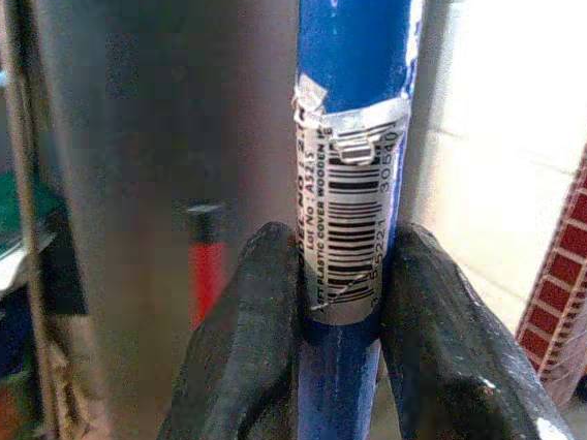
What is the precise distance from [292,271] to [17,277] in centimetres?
84.9

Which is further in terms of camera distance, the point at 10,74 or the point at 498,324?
the point at 10,74

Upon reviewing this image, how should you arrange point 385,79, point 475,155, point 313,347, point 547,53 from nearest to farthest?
point 385,79 < point 313,347 < point 547,53 < point 475,155

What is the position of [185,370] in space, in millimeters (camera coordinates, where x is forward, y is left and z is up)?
(61, 16, -22)

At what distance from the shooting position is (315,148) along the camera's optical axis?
0.212 ft

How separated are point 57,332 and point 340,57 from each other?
3.387 feet

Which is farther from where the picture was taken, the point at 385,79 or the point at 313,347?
the point at 313,347

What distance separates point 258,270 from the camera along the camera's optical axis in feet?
0.24

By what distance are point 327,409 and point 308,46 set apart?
0.255 feet

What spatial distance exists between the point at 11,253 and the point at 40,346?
0.21 metres

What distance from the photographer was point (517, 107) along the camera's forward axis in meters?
0.68

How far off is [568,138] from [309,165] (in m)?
0.69

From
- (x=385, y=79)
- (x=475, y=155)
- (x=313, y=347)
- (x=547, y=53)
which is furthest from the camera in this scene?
(x=475, y=155)

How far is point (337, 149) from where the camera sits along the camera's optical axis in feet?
0.21

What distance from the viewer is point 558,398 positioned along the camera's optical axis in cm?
76.6

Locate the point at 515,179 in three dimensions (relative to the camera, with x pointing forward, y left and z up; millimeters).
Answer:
(700, -379, 70)

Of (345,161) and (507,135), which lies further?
(507,135)

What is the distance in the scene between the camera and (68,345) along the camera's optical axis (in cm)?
93.8

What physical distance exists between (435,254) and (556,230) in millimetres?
683

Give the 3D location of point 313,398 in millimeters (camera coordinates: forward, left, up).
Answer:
(95, -5, -40)

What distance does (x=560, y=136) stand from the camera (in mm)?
619

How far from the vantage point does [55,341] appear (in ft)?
2.98

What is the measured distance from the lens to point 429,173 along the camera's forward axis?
2.863ft
